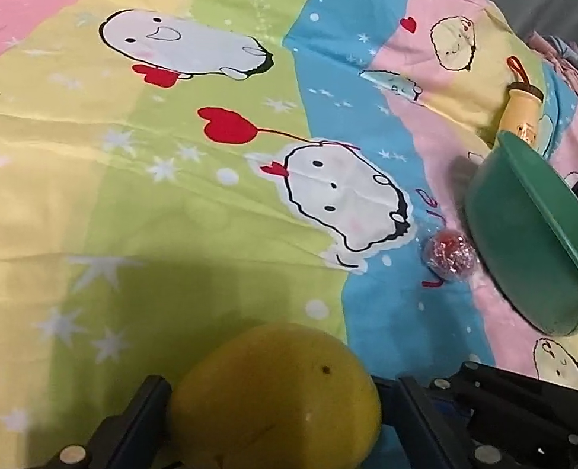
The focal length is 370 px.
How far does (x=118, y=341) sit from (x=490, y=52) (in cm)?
63.0

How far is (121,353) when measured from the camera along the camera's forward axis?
0.114 m

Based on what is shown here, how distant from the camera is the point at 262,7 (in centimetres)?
38.7

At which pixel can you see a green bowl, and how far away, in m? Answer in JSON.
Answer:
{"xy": [532, 250], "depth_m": 0.217}

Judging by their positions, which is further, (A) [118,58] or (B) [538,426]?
(A) [118,58]

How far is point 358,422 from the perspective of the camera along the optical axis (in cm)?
8.9

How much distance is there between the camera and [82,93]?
0.191 meters

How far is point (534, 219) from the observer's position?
21.1 centimetres

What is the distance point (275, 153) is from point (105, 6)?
27.0 cm

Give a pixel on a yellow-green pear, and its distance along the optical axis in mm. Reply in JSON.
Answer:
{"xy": [277, 404], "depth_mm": 84}

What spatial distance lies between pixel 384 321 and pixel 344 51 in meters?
0.397

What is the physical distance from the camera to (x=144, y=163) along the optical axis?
176mm

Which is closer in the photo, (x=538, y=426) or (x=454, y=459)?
(x=454, y=459)

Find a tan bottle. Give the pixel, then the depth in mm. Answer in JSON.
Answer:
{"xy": [520, 109], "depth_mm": 474}

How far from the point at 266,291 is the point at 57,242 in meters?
0.094

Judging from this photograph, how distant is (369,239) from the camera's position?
0.214 metres

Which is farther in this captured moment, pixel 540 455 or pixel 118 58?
pixel 118 58

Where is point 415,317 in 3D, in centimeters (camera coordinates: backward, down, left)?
(-19.2, 4.5, -7.2)

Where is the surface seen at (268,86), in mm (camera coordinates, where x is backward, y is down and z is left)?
(-292, -127, 17)

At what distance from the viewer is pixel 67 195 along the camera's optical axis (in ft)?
0.472

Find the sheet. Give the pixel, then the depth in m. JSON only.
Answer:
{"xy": [37, 233], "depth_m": 0.127}
